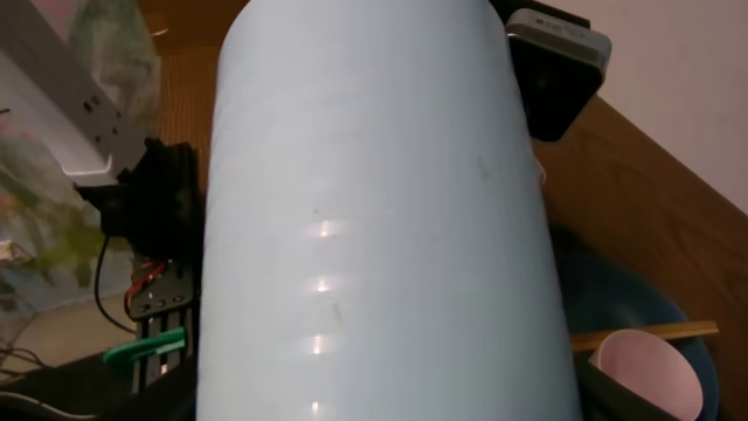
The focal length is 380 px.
How do I reposition the tool tip sideways and up or down so it's aimed at the pale-pink cup? No need to be exact. Reply in plain English.

For the TCP to aim directly at the pale-pink cup, the required in-plane correction is 0.23 m to the right and 0.18 m down.

Give the along-axis distance from the fingertip plane to the pale-pink cup. No need to be exact. Reply in plain English.

The axial distance from the jaws to the pale-pink cup is 0.18 m.

